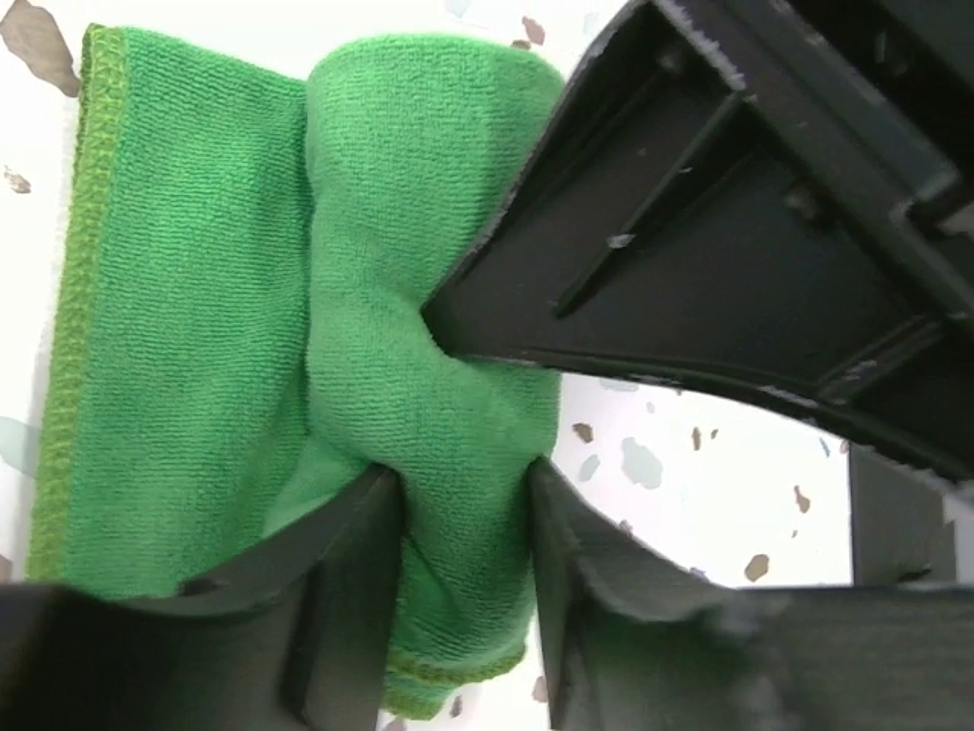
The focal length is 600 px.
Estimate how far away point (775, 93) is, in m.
0.076
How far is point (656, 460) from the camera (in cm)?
23.5
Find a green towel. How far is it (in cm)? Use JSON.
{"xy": [268, 221], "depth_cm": 14.5}
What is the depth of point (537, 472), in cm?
12.9
